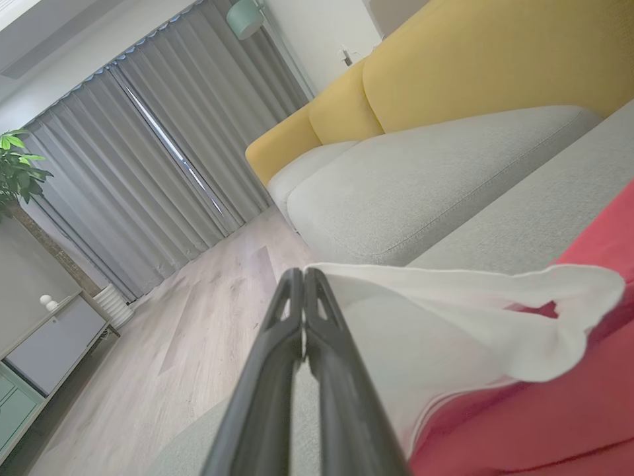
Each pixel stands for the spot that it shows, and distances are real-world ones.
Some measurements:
Point (141, 43) is how far from point (90, 30)? Round it. Tell me briefly. About 0.4 metres.
the depth at point (223, 178)? Round it. Answer in a sentence. The depth is 3.5 metres.
When you look at this picture and think about how far things are from the camera, which would you say is nearer, point (26, 215) or point (435, 119)? Answer in a sentence. I'd say point (435, 119).
Estimate the distance from the camera to point (224, 198). Round it. Tell me briefly. About 3.5 metres from the camera.
Where along the depth axis is point (122, 29), counting from the camera? Round it. Answer in a sentence. The camera is 2.9 metres from point (122, 29).
Along the viewing direction, how far away is point (90, 30)? Round it. Answer in a sentence. The camera is 2.9 metres from point (90, 30).
